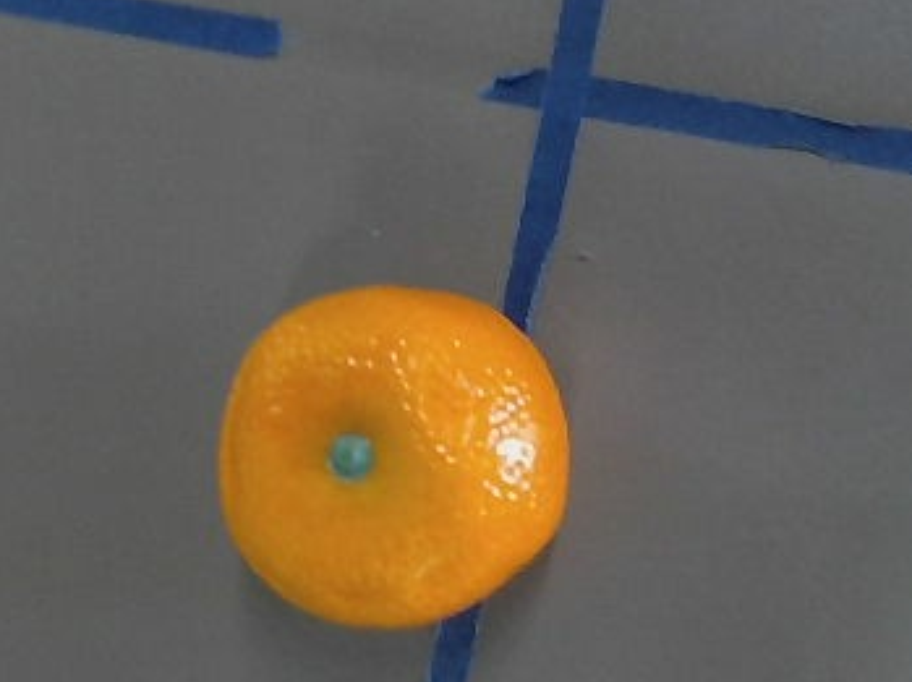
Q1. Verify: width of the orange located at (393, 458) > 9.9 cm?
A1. no

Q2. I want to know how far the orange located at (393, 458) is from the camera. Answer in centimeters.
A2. approx. 23.6 cm

